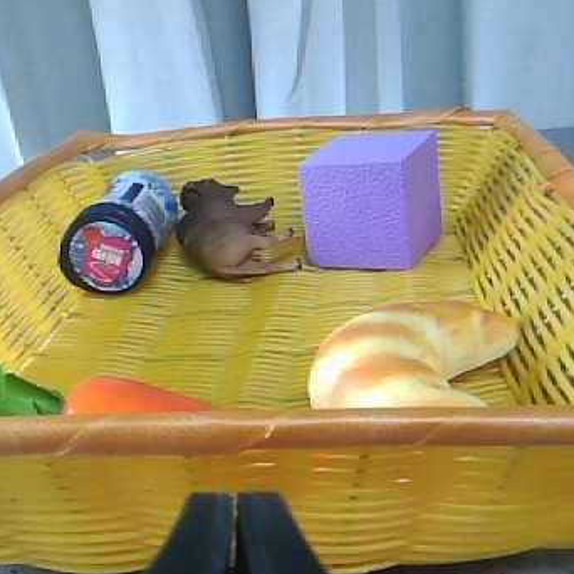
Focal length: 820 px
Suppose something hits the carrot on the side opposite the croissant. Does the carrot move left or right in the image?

right

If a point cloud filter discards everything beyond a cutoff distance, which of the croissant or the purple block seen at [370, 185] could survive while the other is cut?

the croissant

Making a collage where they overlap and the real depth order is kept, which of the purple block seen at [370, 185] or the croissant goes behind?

the purple block

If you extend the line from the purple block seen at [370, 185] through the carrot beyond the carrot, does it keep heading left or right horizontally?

left

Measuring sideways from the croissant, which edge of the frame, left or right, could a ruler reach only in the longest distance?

left

